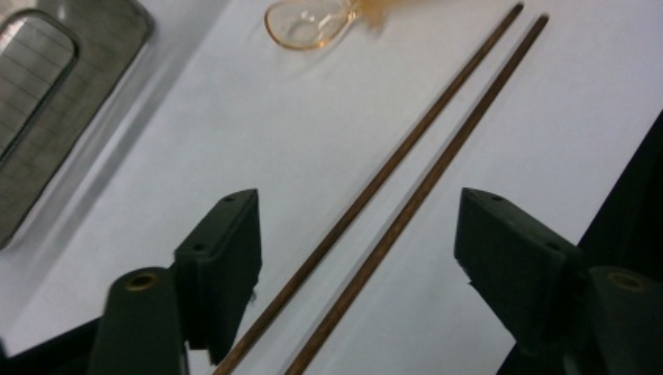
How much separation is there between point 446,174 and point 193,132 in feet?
0.44

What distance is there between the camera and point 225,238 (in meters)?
0.07

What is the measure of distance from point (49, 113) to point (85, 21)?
4.4 centimetres

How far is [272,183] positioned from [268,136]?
25 mm

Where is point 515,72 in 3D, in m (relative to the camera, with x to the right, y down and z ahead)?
(0.095, -0.060, 0.175)

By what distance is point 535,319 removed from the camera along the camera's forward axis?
69 mm

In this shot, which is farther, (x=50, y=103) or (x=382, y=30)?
(x=382, y=30)

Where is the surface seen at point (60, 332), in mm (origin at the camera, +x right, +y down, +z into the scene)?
(-138, 73, 171)

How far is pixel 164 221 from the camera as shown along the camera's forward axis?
174 mm

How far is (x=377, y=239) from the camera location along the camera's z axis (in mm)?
171

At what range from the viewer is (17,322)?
172 millimetres

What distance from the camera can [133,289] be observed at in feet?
0.20

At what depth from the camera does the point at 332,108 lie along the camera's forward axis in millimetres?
176

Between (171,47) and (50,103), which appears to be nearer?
(50,103)

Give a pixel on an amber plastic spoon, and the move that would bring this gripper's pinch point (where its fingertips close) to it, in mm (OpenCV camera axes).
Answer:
(308, 19), offset (-22, -97, 66)

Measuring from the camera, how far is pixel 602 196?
0.17 meters

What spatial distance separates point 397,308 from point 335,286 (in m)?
0.03
